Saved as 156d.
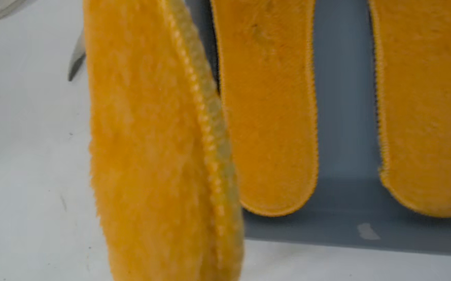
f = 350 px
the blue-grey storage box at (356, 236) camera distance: 21.7 cm
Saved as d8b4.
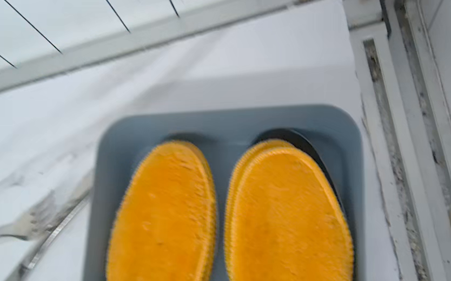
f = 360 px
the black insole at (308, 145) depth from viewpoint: 25.6 cm
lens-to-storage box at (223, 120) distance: 27.1 cm
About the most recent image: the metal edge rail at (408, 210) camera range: 25.9 cm
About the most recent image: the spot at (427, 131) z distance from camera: 29.4 cm
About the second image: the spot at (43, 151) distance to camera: 33.7 cm
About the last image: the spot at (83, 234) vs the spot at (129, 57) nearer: the spot at (83, 234)
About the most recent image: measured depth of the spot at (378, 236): 24.4 cm
